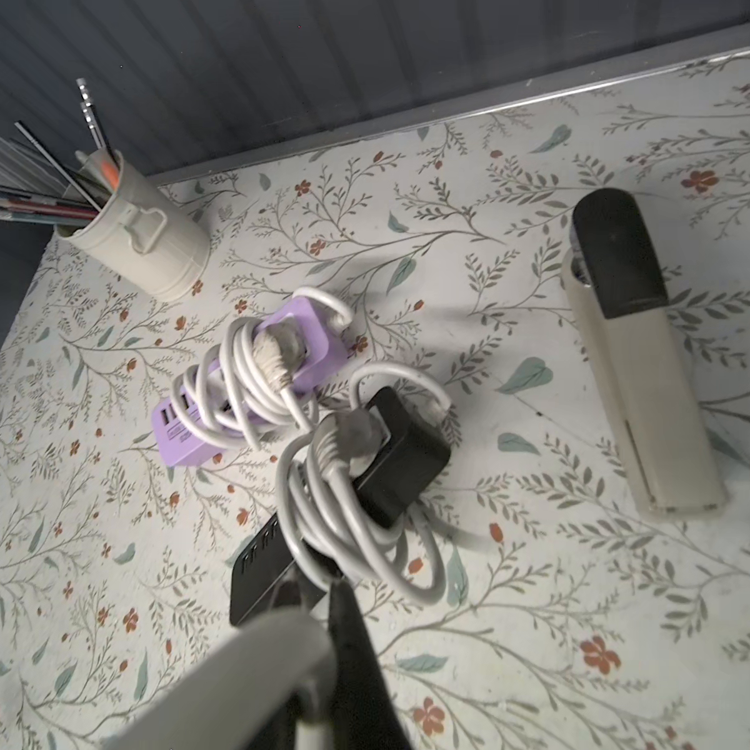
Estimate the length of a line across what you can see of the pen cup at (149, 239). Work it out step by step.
Physical span ≈ 10.7 cm
Edge pixels: (104, 205), (198, 277)
Span in pixels = √((198 − 104)² + (277 − 205)²) = 118 px
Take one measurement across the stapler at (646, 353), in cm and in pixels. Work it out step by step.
Physical span ≈ 4.6 cm
Edge pixels: (592, 371), (677, 343)
Span in pixels = √((677 − 592)² + (371 − 343)²) = 89 px
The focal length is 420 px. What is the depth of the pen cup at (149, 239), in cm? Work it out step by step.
Depth = focal length × physical span / span in pixels = 420 × 10.7 / 118 = 38.1 cm
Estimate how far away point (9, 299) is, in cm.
71.2
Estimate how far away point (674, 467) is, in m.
0.178
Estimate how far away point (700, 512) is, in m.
0.195
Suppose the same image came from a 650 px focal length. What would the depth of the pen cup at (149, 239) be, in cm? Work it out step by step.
Depth = focal length × physical span / span in pixels = 650 × 10.7 / 118 = 58.9 cm
